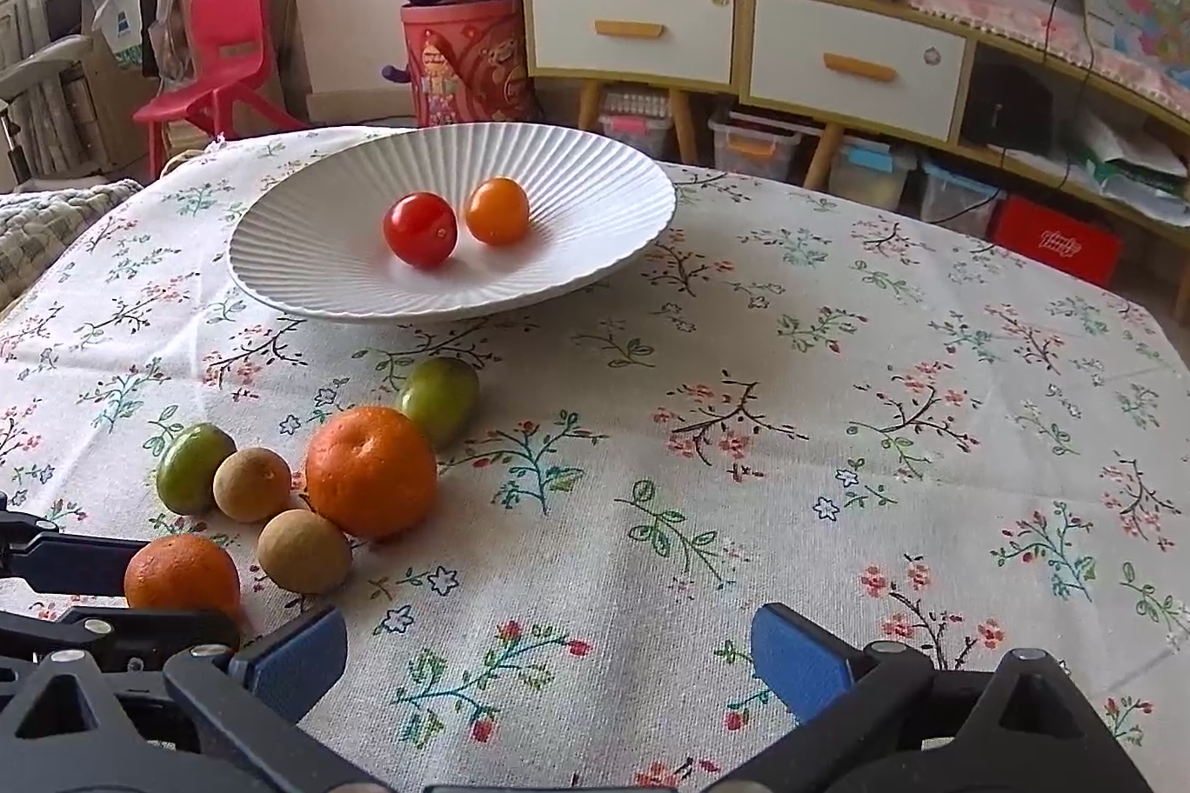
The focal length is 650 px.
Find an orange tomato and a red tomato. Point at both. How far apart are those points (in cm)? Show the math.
Orange tomato: at (498, 208), depth ≈ 29.6 cm
Red tomato: at (420, 223), depth ≈ 28.0 cm
Gap in the image plane ≈ 3.7 cm
Depth gap = 29.6 − 28.0 = 1.6 cm
Straight-line distance = √(gap in the image plane² + depth gap²) = √(3.7² + 1.6²) = 4.0 cm
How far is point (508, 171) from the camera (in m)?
0.337
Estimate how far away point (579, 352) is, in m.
0.256
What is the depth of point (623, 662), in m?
0.167
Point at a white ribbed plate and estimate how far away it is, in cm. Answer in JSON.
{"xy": [309, 251], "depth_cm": 28.4}
